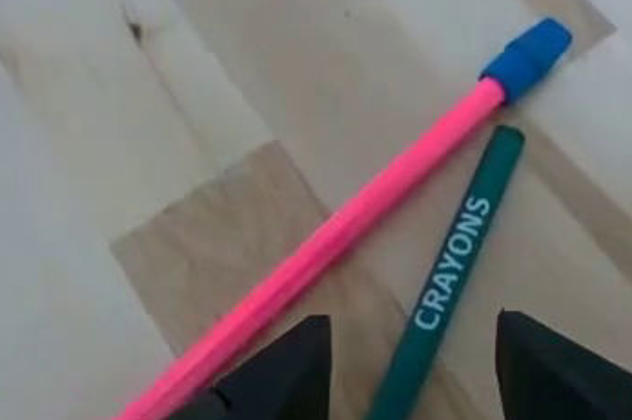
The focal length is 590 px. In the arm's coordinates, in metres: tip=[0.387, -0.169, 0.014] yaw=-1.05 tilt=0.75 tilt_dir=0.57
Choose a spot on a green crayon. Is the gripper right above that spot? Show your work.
Green crayon: at (397, 395)
Going straight down, the gripper lands at: (415, 355)
Error right in the picture ≈ -0.003 m
Error up in the picture ≈ -0.007 m
Picture right, in the arm's axes = (cos(yaw), sin(yaw)) = (cos(-1.05), sin(-1.05)) = (0.498, -0.867)
Picture up, in the arm's axes = (-sin(yaw), cos(yaw)) = (0.867, 0.498)
Move = error right * picture right + error up * picture up = -0.003 * (0.498, -0.867) + (-0.007) * (0.867, 0.498) = (-0.008, -0.001) m
New position = tip + move = (0.387, -0.169) + (-0.008, -0.001) = (0.379, -0.170) m
Distance to move = sqrt((-0.008)^2 + (-0.001)^2) = 0.008 m
Lined up (within 0.02 m)? 0.008 < 0.02, so yes
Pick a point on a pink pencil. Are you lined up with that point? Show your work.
Pink pencil: at (523, 64)
Going straight down, the gripper lands at: (415, 355)
Error right in the picture ≈ 0.028 m
Error up in the picture ≈ 0.067 m
Picture right, in the arm's axes = (cos(yaw), sin(yaw)) = (cos(-1.05), sin(-1.05)) = (0.498, -0.867)
Picture up, in the arm's axes = (-sin(yaw), cos(yaw)) = (0.867, 0.498)
Move = error right * picture right + error up * picture up = 0.028 * (0.498, -0.867) + 0.067 * (0.867, 0.498) = (0.072, 0.009) m
New position = tip + move = (0.387, -0.169) + (0.072, 0.009) = (0.459, -0.160) m
Distance to move = sqrt(0.072^2 + 0.009^2) = 0.073 m
Lined up (within 0.02 m)? 0.073 >= 0.02, so no
